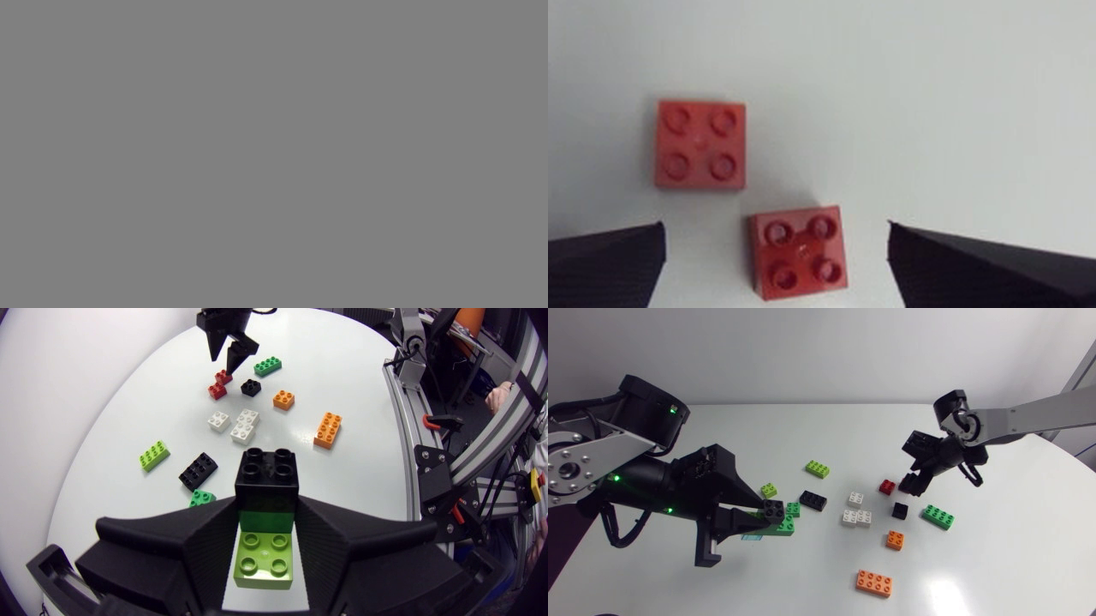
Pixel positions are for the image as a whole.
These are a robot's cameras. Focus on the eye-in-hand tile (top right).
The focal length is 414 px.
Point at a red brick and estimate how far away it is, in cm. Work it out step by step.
Pixel: (799, 252)
Edge pixels: (793, 210), (801, 294)
Span in the image = √((801 - 793)² + (294 - 210)²) = 84 px
Actual span ≈ 3.0 cm
Depth = focal length · actual span / span in the image = 414 · 3.0 / 84 = 14.8 cm
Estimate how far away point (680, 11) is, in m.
0.17
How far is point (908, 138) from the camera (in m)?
0.18
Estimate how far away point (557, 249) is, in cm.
6.9
